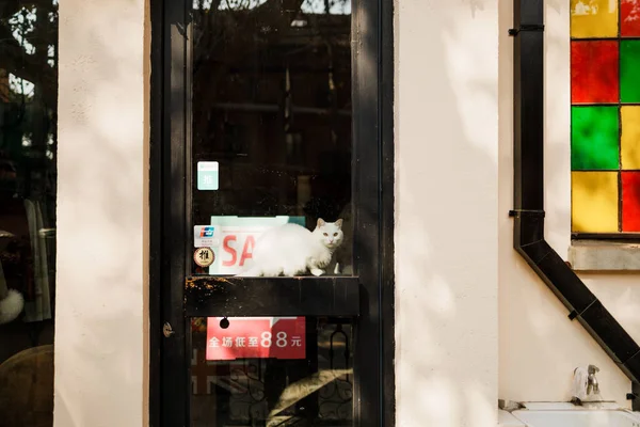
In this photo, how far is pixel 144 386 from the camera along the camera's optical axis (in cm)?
305

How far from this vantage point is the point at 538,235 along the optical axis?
3393mm

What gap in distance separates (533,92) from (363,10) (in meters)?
1.17

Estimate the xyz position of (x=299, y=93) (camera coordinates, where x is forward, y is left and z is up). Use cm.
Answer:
(329, 12, 72)

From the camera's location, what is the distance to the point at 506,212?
11.5 ft

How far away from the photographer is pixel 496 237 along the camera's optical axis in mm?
3115

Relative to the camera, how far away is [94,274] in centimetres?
301

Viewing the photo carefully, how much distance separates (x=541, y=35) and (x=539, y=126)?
570mm

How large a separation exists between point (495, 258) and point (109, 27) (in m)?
2.51

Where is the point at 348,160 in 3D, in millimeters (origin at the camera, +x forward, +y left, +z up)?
(3273, -168, 314)

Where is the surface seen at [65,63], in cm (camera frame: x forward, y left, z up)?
(302, 140, 82)

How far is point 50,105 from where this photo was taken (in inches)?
130

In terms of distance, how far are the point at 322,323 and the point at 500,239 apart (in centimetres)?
125

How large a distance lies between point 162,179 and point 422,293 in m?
1.63

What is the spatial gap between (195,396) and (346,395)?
883 mm

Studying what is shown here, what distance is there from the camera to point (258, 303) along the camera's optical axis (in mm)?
3162

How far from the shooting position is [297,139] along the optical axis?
10.8 ft

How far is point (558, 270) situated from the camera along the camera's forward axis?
339 centimetres
